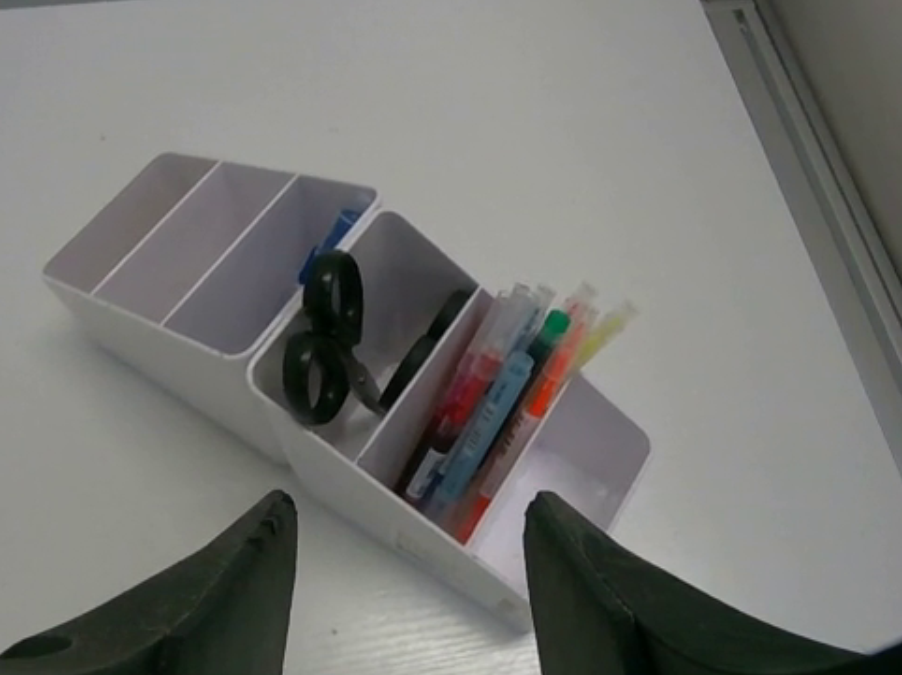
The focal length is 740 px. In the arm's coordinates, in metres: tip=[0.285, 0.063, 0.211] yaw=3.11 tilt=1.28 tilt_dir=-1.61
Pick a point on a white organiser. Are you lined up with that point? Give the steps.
White organiser: pixel (204, 315)
Spot straight below the gripper: (409, 643)
Offset right in the picture ≈ -0.086 m
Offset up in the picture ≈ 0.122 m
Picture right, in the arm's axes = (cos(yaw), sin(yaw)) = (cos(3.11), sin(3.11)) = (-1.000, 0.032)
Picture up, in the arm's axes = (-sin(yaw), cos(yaw)) = (-0.032, -1.000)
Move = offset right × picture right + offset up × picture up = -0.086 × (-1.000, 0.032) + 0.122 × (-0.032, -1.000) = (0.082, -0.125) m
New position = tip + move = (0.285, 0.063) + (0.082, -0.125) = (0.367, -0.062) m
Distance to move = √(0.082² + (-0.125)²) = 0.149 m
Lined up (within 0.02 m)? 0.149 ≥ 0.02, so no
